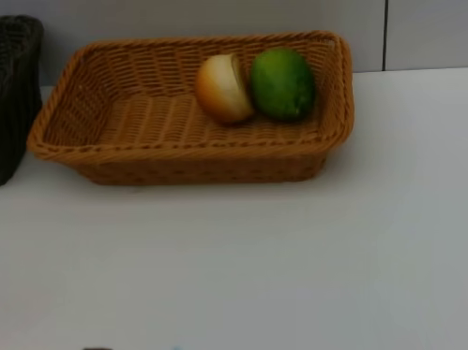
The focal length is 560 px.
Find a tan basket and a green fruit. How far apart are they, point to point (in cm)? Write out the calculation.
Tan basket: at (122, 119), depth ≈ 58.5 cm
Green fruit: at (282, 80), depth ≈ 52.2 cm
Offset across the image ≈ 16.8 cm
Depth offset = 58.5 − 52.2 = 6.3 cm
Straight-line distance = √(offset across the image² + depth offset²) = √(16.8² + 6.3²) = 17.9 cm
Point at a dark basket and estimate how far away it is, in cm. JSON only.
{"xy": [20, 33], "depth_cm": 56.5}
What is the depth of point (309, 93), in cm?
53.3
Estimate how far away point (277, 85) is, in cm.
52.3
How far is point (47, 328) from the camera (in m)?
0.423
